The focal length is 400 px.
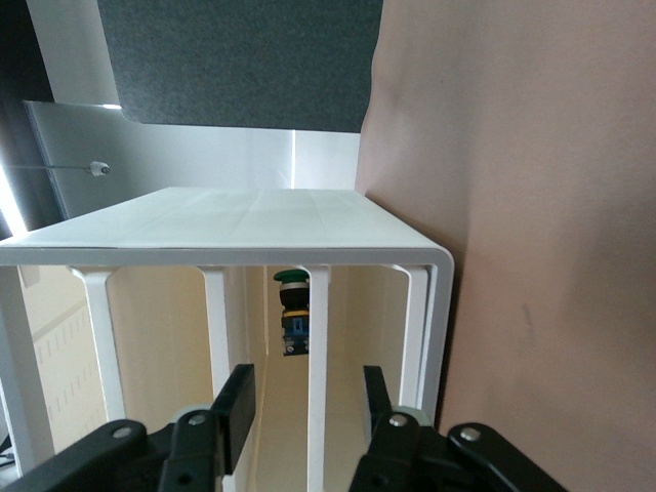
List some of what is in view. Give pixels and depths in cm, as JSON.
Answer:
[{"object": "button", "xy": [292, 313], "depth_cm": 35.1}]

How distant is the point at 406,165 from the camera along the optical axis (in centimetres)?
38.8

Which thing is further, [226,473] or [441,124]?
[441,124]

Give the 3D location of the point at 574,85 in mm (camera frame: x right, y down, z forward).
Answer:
(98, -67, 159)

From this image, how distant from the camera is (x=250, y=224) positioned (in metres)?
0.308

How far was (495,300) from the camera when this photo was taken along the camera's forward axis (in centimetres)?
21.7

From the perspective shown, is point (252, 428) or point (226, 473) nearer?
point (226, 473)

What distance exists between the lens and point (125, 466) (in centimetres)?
10.2

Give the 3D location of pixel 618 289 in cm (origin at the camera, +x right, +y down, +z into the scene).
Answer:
(9.9, 1.3, 13.5)

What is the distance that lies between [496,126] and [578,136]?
69 mm

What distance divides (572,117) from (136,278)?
269 millimetres

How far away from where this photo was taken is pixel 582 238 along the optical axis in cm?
15.3

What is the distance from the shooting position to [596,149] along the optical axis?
0.147m

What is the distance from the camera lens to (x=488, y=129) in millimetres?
230

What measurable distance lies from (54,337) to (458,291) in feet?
0.957

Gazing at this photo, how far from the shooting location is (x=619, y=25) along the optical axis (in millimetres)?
139

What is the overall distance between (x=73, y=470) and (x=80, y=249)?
0.169 meters

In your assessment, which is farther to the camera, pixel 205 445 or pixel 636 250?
pixel 636 250
